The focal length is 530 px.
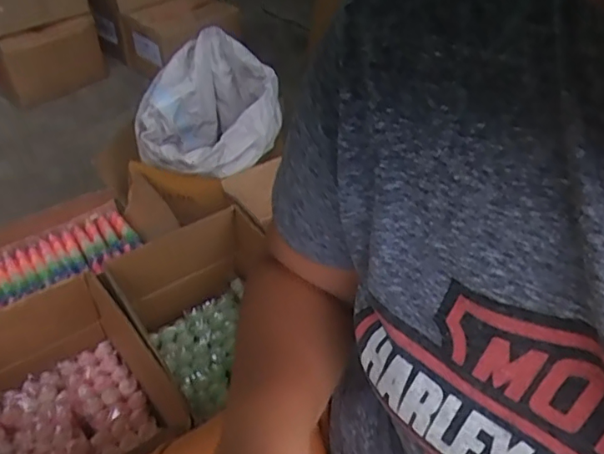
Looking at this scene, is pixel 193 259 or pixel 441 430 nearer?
pixel 441 430

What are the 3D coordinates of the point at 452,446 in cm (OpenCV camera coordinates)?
(7.4, 10.8, 26.2)

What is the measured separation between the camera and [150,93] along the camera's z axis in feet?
4.002

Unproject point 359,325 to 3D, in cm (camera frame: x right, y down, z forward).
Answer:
(3.2, 5.5, 29.7)

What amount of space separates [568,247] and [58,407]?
2.865 ft

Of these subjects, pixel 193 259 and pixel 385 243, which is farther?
pixel 193 259

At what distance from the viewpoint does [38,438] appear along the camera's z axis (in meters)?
0.843

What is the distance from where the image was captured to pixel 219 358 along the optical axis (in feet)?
3.139

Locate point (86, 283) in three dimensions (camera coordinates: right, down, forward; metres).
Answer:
(-0.356, 0.093, 0.879)

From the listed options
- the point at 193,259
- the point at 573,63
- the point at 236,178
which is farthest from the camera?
the point at 236,178

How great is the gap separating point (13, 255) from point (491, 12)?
103.1cm

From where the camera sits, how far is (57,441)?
0.855m

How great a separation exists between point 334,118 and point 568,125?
110 millimetres

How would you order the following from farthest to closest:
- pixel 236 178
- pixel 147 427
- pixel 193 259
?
pixel 236 178 > pixel 193 259 > pixel 147 427

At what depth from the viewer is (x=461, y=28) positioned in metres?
0.222

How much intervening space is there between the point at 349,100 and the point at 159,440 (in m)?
0.569

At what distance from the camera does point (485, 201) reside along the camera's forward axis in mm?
224

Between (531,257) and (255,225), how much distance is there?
710 mm

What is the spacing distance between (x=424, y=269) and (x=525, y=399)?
0.232 ft

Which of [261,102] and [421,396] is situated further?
[261,102]

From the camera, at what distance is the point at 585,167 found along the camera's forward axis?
0.629ft

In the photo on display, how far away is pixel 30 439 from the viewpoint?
836mm

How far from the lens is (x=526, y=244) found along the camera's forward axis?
218mm
